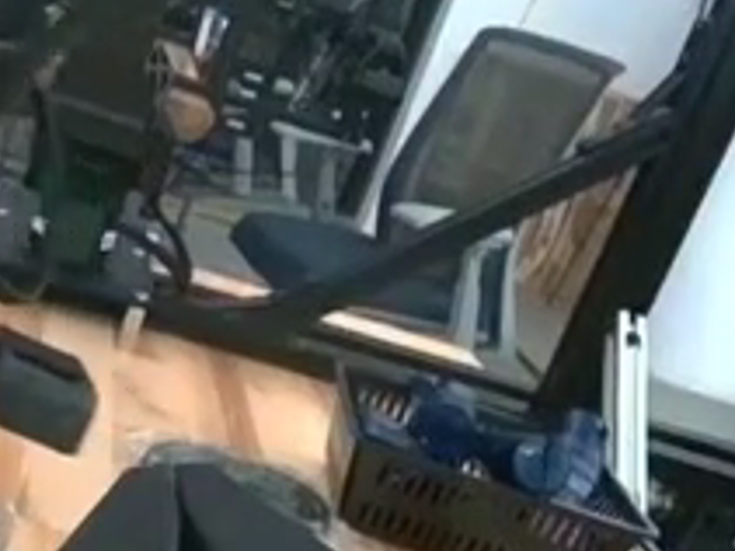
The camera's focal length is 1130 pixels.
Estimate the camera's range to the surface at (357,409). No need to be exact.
Depth: 60 centimetres.
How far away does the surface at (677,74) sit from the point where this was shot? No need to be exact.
Looks like 80 centimetres.
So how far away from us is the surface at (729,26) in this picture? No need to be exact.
78 centimetres from the camera.
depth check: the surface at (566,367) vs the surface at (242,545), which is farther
My answer is the surface at (566,367).
